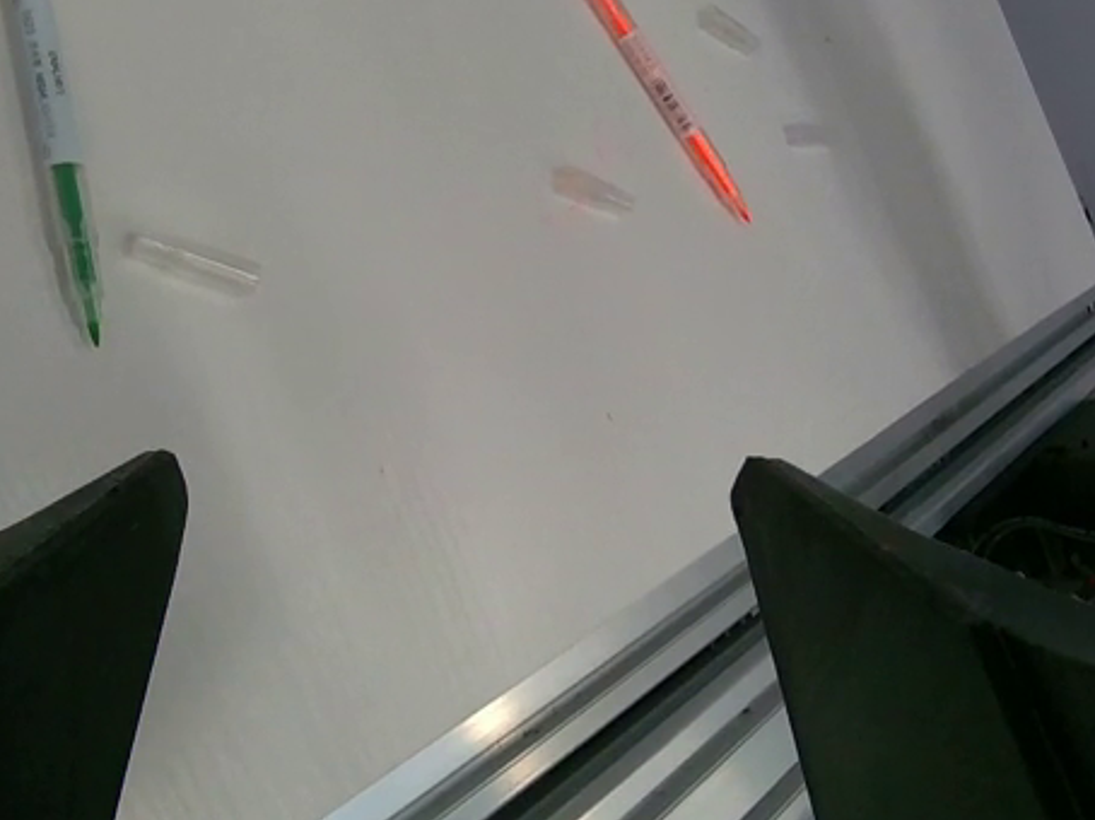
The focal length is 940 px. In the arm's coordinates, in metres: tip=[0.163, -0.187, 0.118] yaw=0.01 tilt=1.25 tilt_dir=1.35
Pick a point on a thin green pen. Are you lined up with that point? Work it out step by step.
Thin green pen: pixel (56, 145)
Going straight down, the gripper lands at: (219, 553)
Offset right in the image ~ -0.054 m
Offset up in the image ~ 0.096 m
Image right, in the arm's axes = (cos(yaw), sin(yaw)) = (cos(0.01), sin(0.01)) = (1.000, 0.010)
Image up, in the arm's axes = (-sin(yaw), cos(yaw)) = (-0.010, 1.000)
Move = offset right * image right + offset up * image up = -0.054 * (1.000, 0.010) + 0.096 * (-0.010, 1.000) = (-0.055, 0.095) m
Goal = tip + move = (0.163, -0.187) + (-0.055, 0.095) = (0.108, -0.092) m
Length of the move = sqrt((-0.055)**2 + 0.095**2) = 0.110 m
Lined up (within 0.02 m)? 0.110 >= 0.02, so no
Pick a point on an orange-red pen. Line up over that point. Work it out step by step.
Orange-red pen: pixel (609, 8)
Going straight down, the gripper lands at: (219, 553)
Offset right in the image ~ 0.135 m
Offset up in the image ~ 0.226 m
Image right, in the arm's axes = (cos(yaw), sin(yaw)) = (cos(0.01), sin(0.01)) = (1.000, 0.010)
Image up, in the arm's axes = (-sin(yaw), cos(yaw)) = (-0.010, 1.000)
Move = offset right * image right + offset up * image up = 0.135 * (1.000, 0.010) + 0.226 * (-0.010, 1.000) = (0.133, 0.227) m
Goal = tip + move = (0.163, -0.187) + (0.133, 0.227) = (0.296, 0.040) m
Length of the move = sqrt(0.133**2 + 0.227**2) = 0.263 m
Lined up before moving (within 0.02 m)? 0.263 >= 0.02, so no
